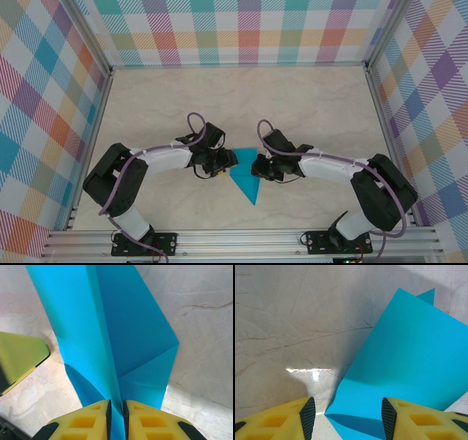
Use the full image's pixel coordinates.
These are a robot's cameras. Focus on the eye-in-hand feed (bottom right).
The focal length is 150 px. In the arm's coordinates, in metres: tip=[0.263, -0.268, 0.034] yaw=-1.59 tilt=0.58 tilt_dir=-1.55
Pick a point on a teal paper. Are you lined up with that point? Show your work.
Teal paper: pixel (407, 362)
Spot straight below the gripper: (334, 389)
Gap right in the image ≈ 0.056 m
Gap up in the image ≈ 0.011 m
Image right, in the arm's axes = (cos(yaw), sin(yaw)) = (cos(-1.59), sin(-1.59)) = (-0.019, -1.000)
Image up, in the arm's axes = (-sin(yaw), cos(yaw)) = (1.000, -0.019)
Move = gap right × image right + gap up × image up = 0.056 × (-0.019, -1.000) + 0.011 × (1.000, -0.019) = (0.010, -0.056) m
Target = tip + move = (0.263, -0.268) + (0.010, -0.056) = (0.273, -0.324) m
Distance to move = √(0.010² + (-0.056)²) = 0.057 m
Lined up (within 0.02 m)? 0.057 ≥ 0.02, so no
